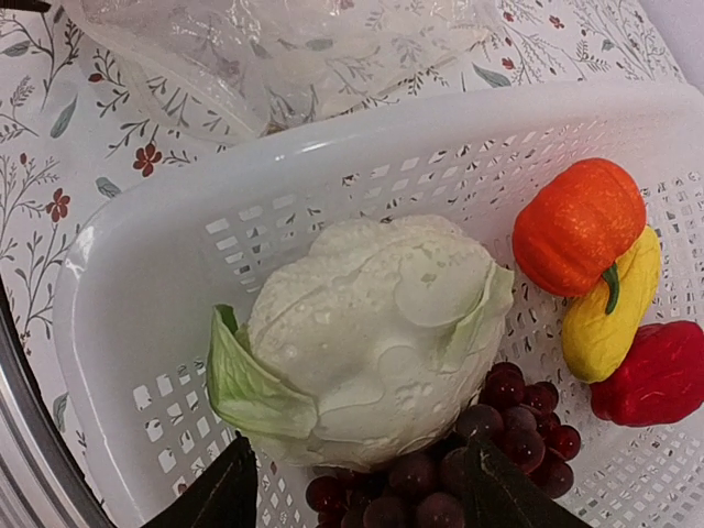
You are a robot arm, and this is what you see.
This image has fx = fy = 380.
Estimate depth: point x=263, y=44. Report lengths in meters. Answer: About 0.204 m.
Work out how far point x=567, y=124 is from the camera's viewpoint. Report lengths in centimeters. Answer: It's roughly 12.4 cm from the lens.
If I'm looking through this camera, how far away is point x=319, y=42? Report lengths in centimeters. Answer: I'd estimate 21.2 cm.
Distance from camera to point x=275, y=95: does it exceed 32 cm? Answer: Nope
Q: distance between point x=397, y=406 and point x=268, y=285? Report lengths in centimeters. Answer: That's roughly 5.7 cm.
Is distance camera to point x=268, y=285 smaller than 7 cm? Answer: Nope
